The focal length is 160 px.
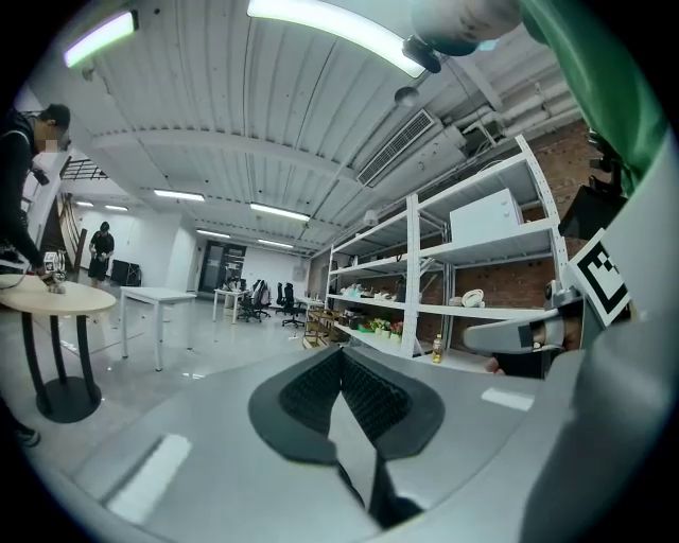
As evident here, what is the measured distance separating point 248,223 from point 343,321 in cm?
422.0

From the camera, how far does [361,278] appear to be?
303.1 cm

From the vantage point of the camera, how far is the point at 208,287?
16.166 ft

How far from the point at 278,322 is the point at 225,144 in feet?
13.80

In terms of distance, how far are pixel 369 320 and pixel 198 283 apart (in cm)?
615.0

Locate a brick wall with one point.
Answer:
[499,281]

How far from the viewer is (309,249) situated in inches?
230.08

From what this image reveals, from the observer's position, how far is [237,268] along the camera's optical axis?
5296 mm

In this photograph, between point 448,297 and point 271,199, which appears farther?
point 271,199

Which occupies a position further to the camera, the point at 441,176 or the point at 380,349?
the point at 441,176

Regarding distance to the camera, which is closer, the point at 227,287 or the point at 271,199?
the point at 271,199

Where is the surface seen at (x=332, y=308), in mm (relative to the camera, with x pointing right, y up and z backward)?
(-119, -900, -3621)

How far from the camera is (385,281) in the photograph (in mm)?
2383

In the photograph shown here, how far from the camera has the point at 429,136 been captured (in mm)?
1173

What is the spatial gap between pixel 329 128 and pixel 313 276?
5.07 m

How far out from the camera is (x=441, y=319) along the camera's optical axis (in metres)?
1.40

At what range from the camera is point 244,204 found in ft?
10.97

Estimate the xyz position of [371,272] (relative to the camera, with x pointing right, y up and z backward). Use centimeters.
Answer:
(50.5, -4.1, -232.8)
